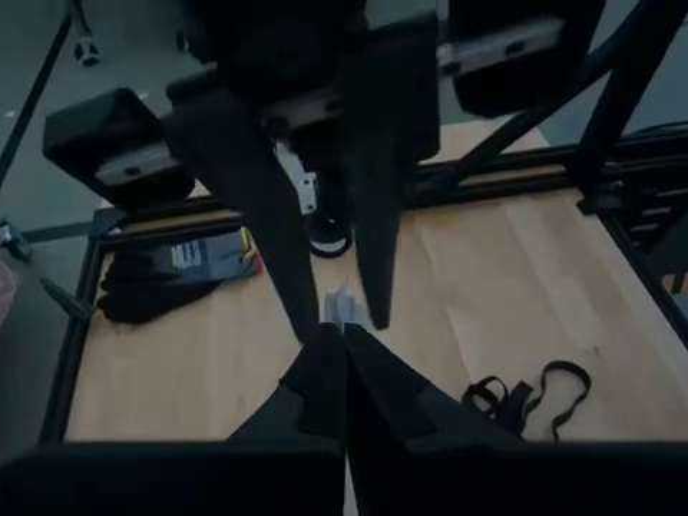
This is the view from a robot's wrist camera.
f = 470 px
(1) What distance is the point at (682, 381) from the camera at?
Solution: 0.531 metres
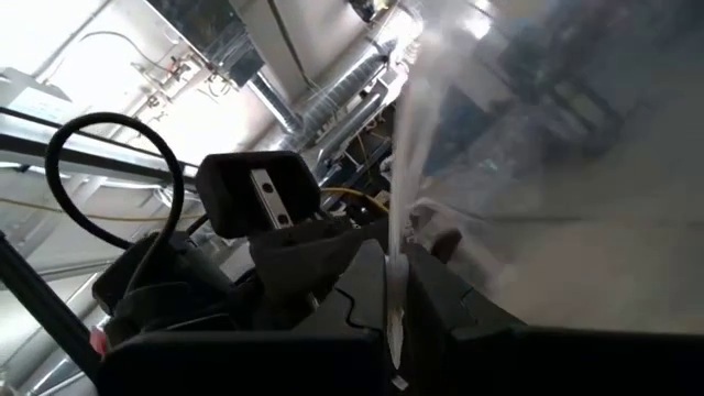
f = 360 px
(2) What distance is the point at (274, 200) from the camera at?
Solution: 0.188 metres
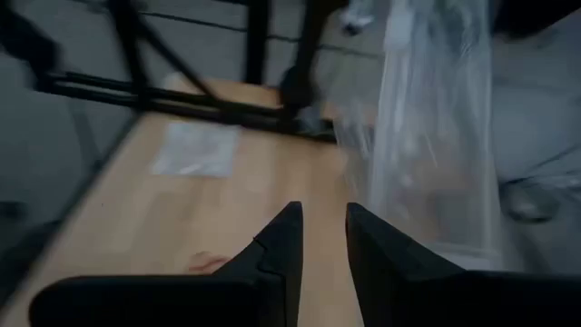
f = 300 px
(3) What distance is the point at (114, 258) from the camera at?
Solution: 0.490 metres
